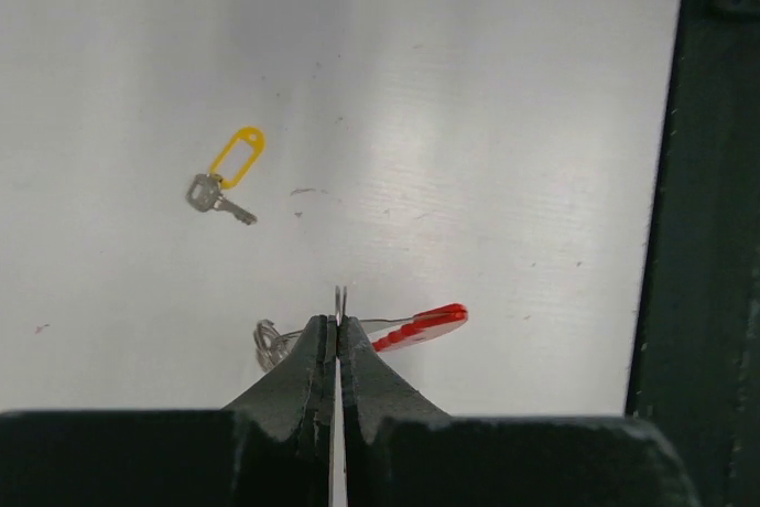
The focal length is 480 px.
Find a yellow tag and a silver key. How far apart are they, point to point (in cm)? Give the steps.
Yellow tag: pixel (249, 135), depth ~ 33.8 cm
Silver key: pixel (206, 198), depth ~ 33.9 cm
Difference across the image ~ 5.4 cm
Depth difference = 33.9 - 33.8 = 0.1 cm
Distance = sqrt(difference across the image**2 + depth difference**2) = sqrt(5.4**2 + 0.1**2) = 5.4 cm
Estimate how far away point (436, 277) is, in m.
0.32
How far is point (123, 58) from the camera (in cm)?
34.8
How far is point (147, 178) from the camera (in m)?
0.34
